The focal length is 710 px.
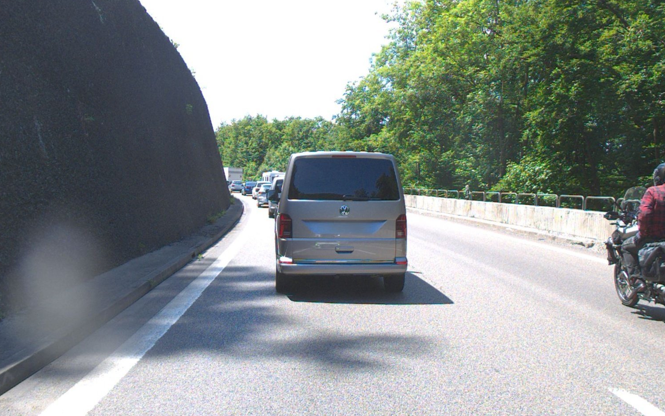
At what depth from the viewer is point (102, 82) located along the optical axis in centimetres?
1397

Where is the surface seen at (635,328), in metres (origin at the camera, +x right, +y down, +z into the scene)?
(3.38, 1.28, 8.04)

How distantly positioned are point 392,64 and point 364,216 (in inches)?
2228

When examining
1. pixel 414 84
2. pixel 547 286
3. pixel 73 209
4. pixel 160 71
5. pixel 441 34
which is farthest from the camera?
pixel 414 84

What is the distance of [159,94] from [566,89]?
18.3m

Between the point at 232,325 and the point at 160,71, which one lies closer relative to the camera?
the point at 232,325

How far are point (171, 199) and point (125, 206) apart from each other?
4837mm

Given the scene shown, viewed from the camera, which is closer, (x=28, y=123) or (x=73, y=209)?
(x=28, y=123)

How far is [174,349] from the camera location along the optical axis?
6.83 metres

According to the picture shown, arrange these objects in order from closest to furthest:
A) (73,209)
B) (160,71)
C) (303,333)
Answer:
(303,333), (73,209), (160,71)

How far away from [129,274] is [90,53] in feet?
15.7

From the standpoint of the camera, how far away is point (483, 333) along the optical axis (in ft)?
25.1

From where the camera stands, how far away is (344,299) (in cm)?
978

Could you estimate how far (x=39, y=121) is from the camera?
974 centimetres

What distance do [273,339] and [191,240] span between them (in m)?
11.3

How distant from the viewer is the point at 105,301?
881cm

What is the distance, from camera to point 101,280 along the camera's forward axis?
33.8 ft

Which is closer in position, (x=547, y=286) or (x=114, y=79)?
(x=547, y=286)

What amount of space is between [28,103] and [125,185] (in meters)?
4.15

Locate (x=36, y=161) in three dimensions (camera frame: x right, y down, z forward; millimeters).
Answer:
(-3876, -579, 9315)

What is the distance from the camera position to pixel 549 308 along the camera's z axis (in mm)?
9365

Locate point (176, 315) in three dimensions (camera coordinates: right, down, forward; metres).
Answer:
(-1.86, 1.22, 8.53)

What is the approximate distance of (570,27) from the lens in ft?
86.1
